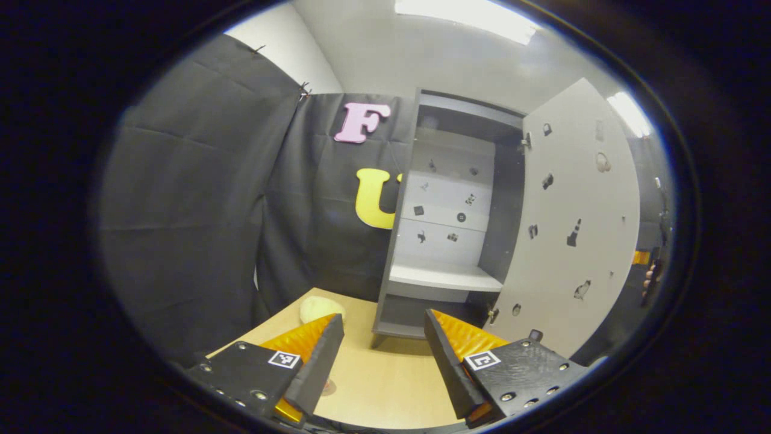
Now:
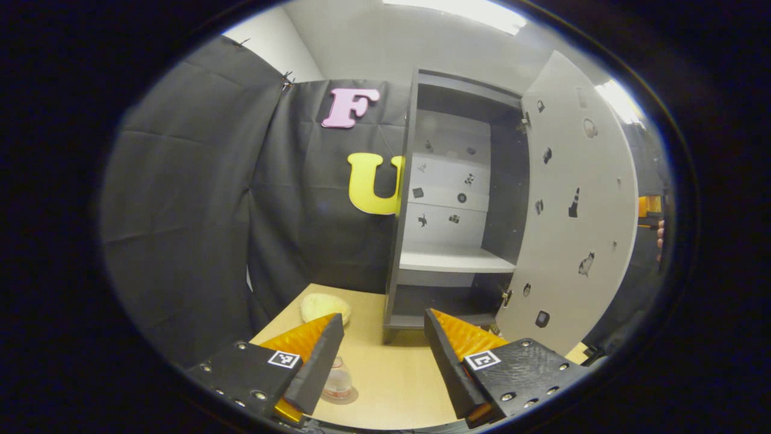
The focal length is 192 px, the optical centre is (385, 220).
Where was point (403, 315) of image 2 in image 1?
[390, 323]
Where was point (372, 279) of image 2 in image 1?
[370, 288]
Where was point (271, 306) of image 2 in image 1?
[274, 306]
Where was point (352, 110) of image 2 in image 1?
[363, 125]
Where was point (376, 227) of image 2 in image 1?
[380, 240]
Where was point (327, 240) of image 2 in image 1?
[332, 248]
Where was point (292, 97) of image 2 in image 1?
[308, 109]
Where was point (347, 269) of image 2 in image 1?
[348, 277]
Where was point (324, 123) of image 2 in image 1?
[336, 137]
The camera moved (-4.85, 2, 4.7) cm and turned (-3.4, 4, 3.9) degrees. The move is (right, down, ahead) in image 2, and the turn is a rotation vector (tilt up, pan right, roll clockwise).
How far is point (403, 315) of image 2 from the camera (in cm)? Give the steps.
Match in image 1: (390, 323)
Lens distortion: too large to triangulate
Depth by eye ≈ 53.6 cm
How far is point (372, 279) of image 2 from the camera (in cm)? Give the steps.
Match in image 1: (370, 288)
Lens distortion: too large to triangulate
Depth by eye ≈ 92.1 cm
